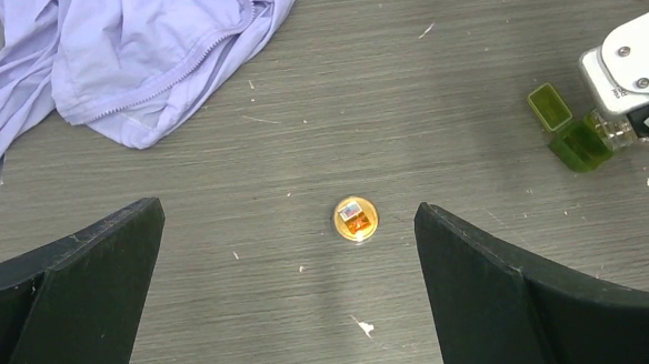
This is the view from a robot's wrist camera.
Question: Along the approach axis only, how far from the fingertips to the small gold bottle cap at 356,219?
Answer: The small gold bottle cap at 356,219 is 10.9 centimetres ahead.

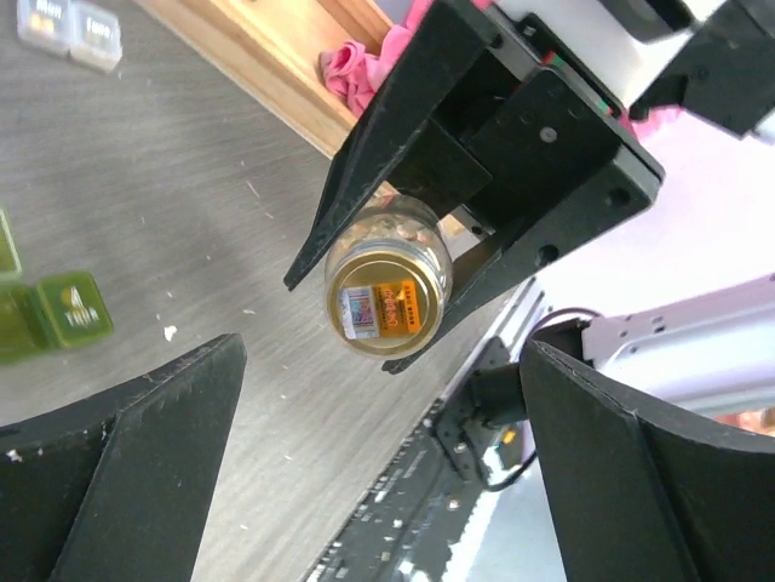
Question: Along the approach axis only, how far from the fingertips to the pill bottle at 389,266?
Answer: The pill bottle at 389,266 is 2.0 centimetres ahead.

